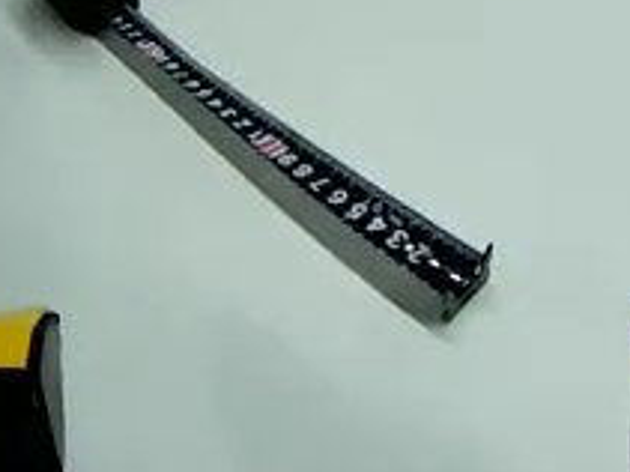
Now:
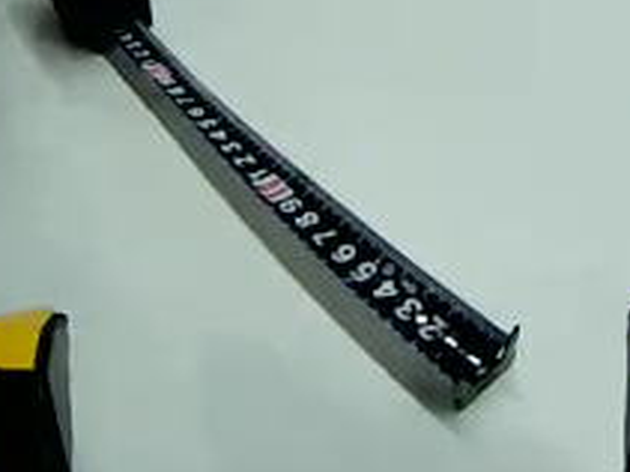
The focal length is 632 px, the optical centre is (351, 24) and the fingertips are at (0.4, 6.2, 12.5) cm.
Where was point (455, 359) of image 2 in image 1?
[441, 277]
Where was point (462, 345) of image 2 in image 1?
[444, 266]
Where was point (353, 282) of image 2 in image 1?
[349, 219]
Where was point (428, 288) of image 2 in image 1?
[412, 220]
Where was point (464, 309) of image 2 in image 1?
[443, 235]
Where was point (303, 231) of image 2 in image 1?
[300, 180]
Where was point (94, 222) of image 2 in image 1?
[106, 189]
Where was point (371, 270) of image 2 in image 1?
[362, 209]
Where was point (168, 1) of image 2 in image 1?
out of view
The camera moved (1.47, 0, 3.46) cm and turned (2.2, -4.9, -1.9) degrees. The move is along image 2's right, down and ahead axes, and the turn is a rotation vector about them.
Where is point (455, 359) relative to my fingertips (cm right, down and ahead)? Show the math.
Same point in image 1: (441, 277)
Lens distortion: too large to triangulate
Depth ≈ 15.5 cm
Right of the camera ≈ 2.9 cm
Down from the camera ≈ 9.3 cm
From the fingertips = (right, down, depth) − fingertips = (2.9, 9.3, 15.5) − (0.4, 6.2, 12.5) = (2.5, 3.1, 3.0) cm
Would closing now pinch that exact spot? no
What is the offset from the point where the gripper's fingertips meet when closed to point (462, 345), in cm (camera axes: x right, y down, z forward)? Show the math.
Same point in image 1: (444, 266)
Lens distortion: too large to triangulate
Depth ≈ 15.8 cm
Right of the camera ≈ 3.1 cm
Down from the camera ≈ 9.0 cm
From the fingertips = (right, down, depth) − fingertips = (3.1, 9.0, 15.8) − (0.4, 6.2, 12.5) = (2.7, 2.8, 3.3) cm
Would closing now pinch that exact spot? no
